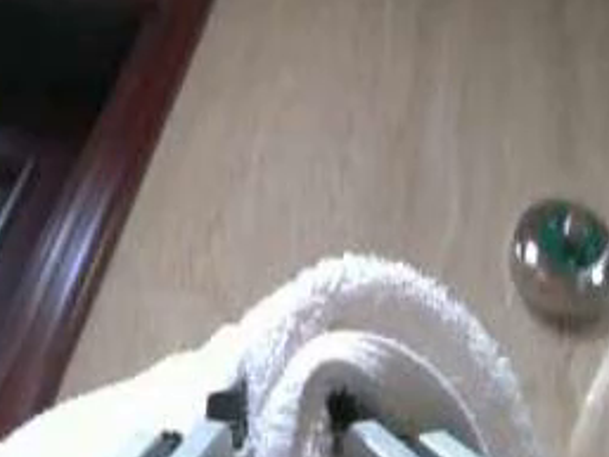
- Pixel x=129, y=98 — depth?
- 80.3 cm
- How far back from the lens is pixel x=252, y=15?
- 89.6 cm
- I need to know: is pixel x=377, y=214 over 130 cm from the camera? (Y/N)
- N
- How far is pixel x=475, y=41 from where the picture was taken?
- 87.6 cm
